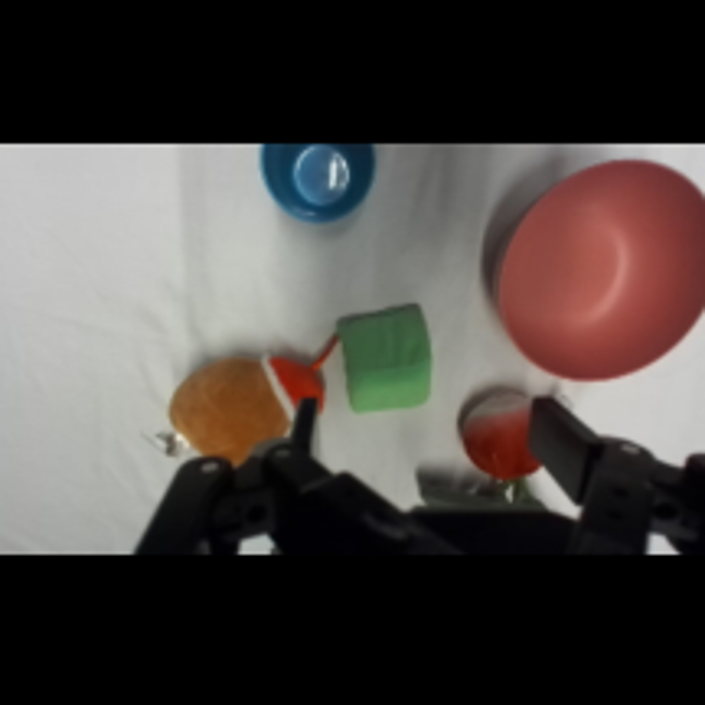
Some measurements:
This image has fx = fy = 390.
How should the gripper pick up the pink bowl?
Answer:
Pinch it by the rim with one finger inside and one outside, then lift gently.
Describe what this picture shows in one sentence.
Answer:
A black robot gripper is over a white cloth holding a pink bowl, a blue cup or bowl, a green block-like object, an orange-brown rounded object with a red and white end, and a round red and white object.
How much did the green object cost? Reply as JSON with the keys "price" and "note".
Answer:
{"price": null, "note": "The price can't be told from the photo."}
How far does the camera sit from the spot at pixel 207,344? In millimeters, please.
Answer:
About 390 millimeters.
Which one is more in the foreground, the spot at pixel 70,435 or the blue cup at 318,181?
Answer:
The blue cup at 318,181.
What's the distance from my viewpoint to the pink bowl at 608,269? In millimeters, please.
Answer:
About 364 millimeters.
